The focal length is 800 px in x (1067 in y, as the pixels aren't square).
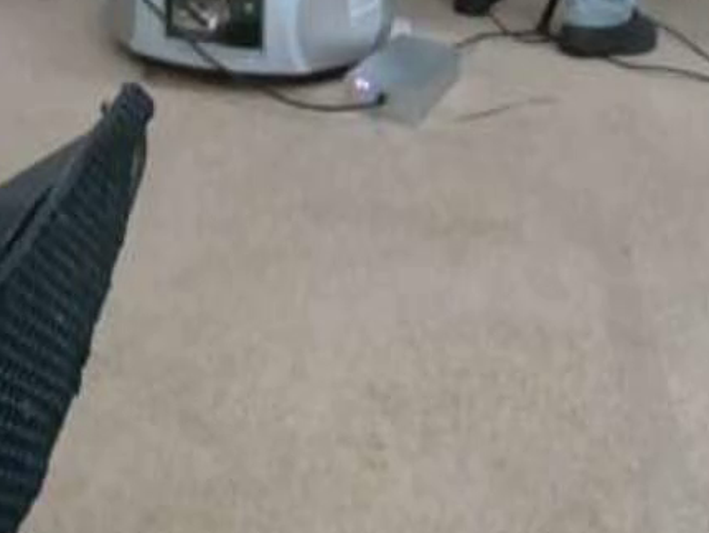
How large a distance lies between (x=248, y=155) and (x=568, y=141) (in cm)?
49.9

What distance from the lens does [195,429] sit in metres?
0.740

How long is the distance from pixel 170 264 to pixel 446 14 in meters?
0.986

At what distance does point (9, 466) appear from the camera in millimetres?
91

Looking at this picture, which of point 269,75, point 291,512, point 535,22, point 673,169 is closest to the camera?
point 291,512

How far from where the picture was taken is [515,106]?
135.0cm

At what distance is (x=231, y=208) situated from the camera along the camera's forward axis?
1.044 meters

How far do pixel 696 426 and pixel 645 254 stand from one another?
10.75 inches

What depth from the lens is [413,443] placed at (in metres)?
0.730

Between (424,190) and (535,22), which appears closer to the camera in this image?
(424,190)

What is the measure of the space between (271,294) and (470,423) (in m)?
0.266

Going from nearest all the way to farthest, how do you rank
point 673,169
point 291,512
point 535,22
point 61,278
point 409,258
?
1. point 61,278
2. point 291,512
3. point 409,258
4. point 673,169
5. point 535,22

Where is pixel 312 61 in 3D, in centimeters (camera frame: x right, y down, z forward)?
(-6.6, -25.4, 133.3)

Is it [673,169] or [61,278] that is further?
[673,169]

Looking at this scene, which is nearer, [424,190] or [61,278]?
[61,278]

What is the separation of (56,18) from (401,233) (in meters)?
0.887

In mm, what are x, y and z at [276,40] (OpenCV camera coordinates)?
(-122, -274, 1300)

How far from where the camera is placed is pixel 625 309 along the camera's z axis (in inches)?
35.34

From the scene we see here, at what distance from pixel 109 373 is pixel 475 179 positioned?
55.2 cm

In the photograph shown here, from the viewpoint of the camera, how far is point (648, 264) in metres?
0.968

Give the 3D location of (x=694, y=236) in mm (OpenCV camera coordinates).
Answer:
(454, -27, 1030)

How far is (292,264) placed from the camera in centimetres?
94.6

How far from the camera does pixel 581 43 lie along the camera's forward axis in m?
1.554
